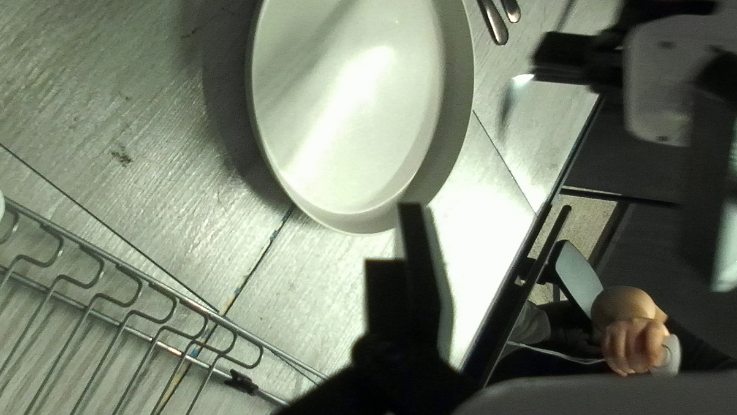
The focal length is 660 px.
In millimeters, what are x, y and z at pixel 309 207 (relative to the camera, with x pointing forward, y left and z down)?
(522, 47, 0)

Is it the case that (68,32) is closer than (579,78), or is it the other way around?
(68,32)

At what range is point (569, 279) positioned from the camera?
136.0 cm

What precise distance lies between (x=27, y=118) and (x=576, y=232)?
131.29 inches

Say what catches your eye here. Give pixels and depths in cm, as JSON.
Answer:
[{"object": "plate", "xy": [363, 68], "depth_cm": 55.9}]

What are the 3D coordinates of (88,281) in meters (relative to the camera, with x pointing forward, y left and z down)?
(0.411, 0.177, 0.047)

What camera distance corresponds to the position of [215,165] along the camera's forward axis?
47.1cm

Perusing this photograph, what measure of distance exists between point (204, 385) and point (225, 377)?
0.064ft

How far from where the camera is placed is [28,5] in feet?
1.215

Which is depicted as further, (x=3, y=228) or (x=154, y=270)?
(x=154, y=270)

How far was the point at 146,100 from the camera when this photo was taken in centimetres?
42.7

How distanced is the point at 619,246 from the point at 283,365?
332.0 centimetres

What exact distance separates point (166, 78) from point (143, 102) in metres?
0.023

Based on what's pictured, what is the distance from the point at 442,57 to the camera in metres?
0.622

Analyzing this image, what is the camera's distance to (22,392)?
389 mm

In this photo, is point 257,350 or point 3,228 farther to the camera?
point 257,350

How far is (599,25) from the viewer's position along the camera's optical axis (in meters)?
0.839

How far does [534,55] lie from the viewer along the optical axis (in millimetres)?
501
